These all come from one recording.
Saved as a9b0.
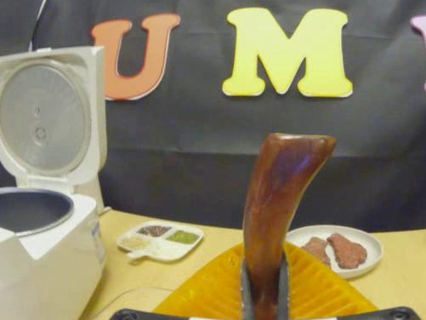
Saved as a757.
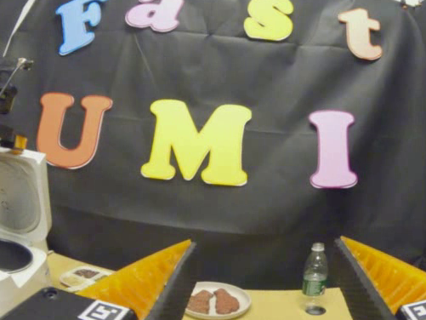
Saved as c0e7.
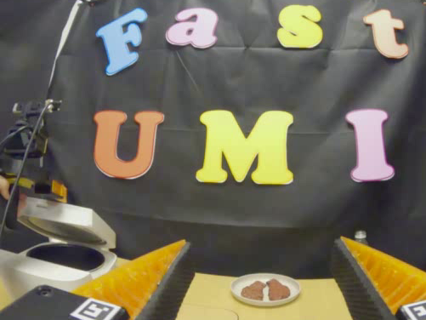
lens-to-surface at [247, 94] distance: 1029 mm.
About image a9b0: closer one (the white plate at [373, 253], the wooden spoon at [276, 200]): The wooden spoon.
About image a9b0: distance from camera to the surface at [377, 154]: 654 mm.
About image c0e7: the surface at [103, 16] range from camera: 1130 mm.
